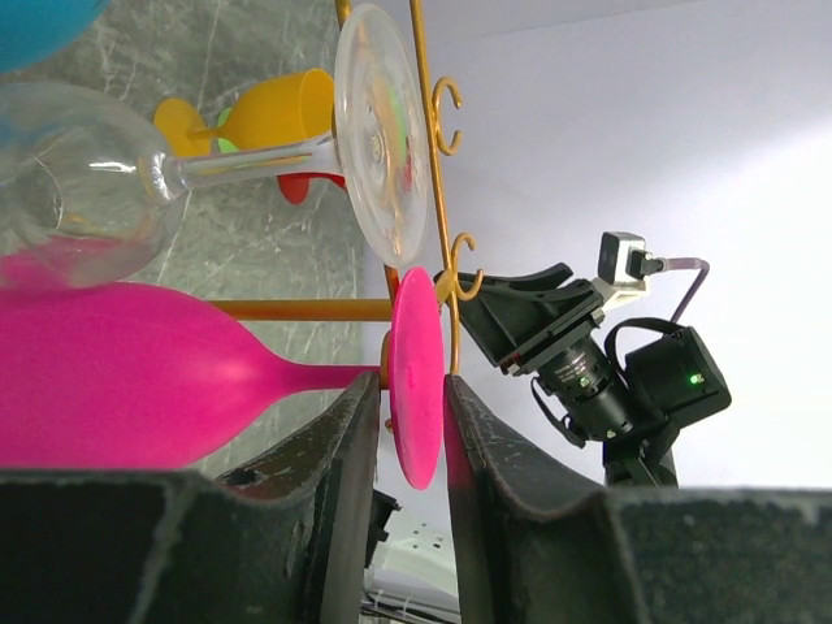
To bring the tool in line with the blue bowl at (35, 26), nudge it left.
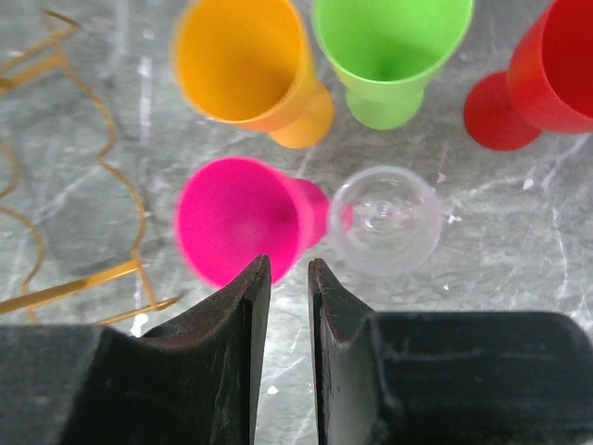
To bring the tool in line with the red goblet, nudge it right.
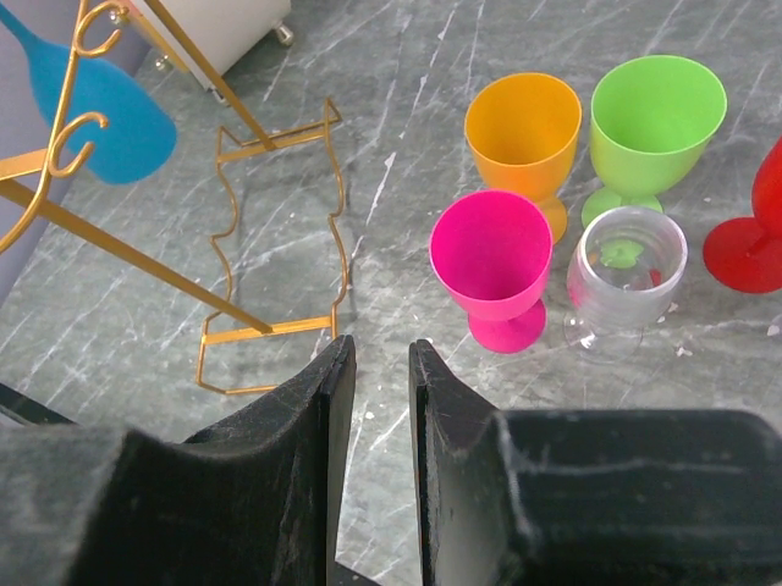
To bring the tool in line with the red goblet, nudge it right.
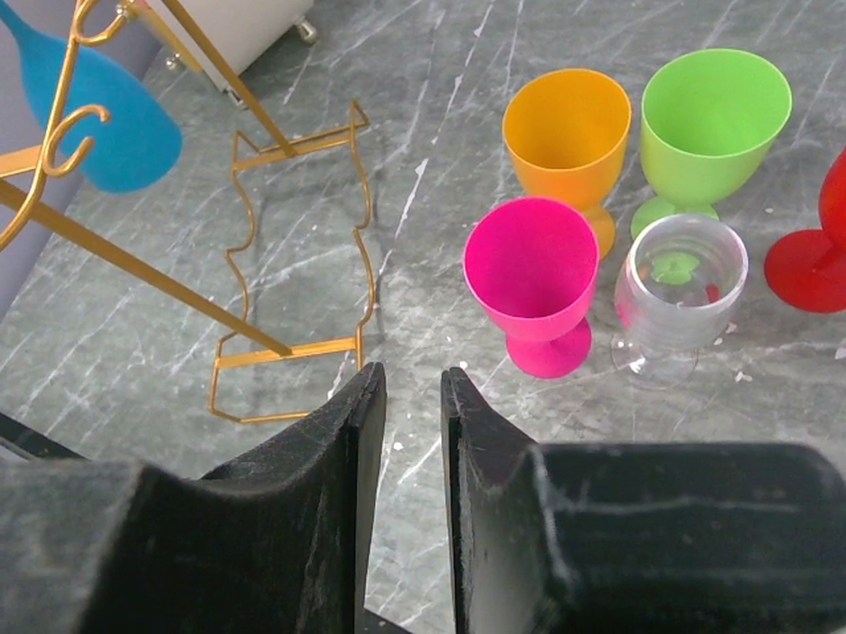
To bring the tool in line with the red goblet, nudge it right.
